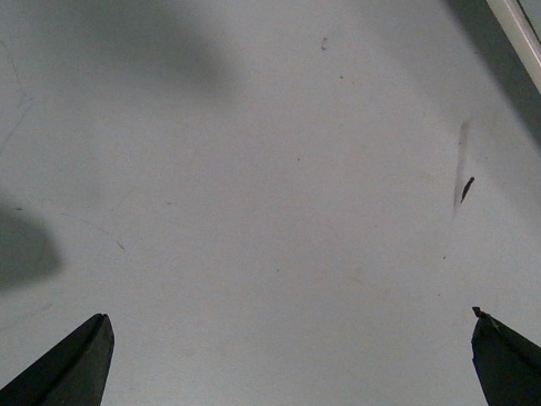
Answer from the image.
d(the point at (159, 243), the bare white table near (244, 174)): 0.033 m
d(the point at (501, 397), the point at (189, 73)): 0.107 m
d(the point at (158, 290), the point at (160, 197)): 0.026 m
